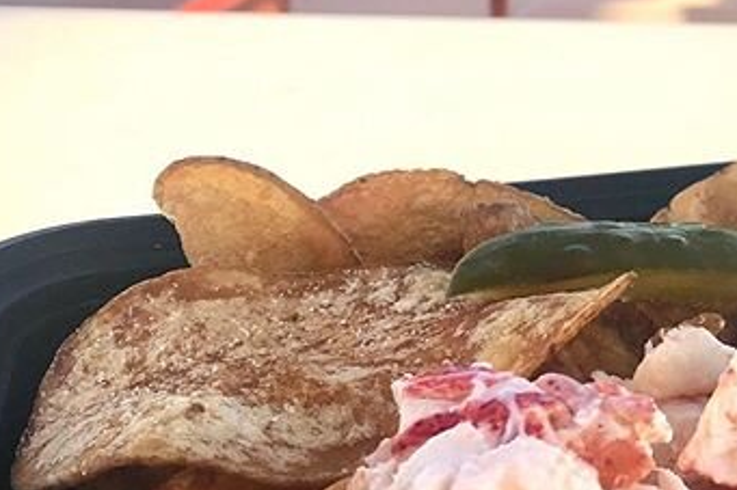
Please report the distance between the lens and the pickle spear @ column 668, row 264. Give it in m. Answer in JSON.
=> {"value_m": 0.436}
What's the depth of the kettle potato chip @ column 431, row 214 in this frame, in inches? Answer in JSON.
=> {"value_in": 18.4}
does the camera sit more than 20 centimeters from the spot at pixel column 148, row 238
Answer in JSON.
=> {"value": true}
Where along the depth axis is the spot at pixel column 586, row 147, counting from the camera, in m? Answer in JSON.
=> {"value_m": 0.618}
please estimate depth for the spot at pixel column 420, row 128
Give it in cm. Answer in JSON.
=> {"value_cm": 63.2}
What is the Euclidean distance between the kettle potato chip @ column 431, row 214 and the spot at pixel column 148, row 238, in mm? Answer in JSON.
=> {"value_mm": 66}
